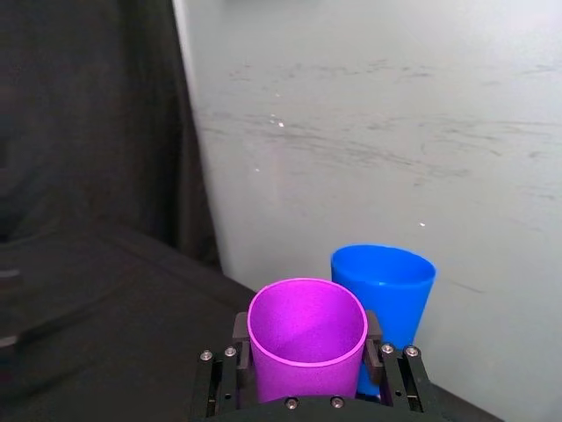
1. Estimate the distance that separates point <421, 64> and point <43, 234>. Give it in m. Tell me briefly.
Point <421, 64> and point <43, 234> are 0.769 meters apart.
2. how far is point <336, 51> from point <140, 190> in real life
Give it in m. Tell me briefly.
Point <140, 190> and point <336, 51> sit about 0.549 meters from each other.
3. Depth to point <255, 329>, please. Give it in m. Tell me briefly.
The camera is separated from point <255, 329> by 0.161 meters.
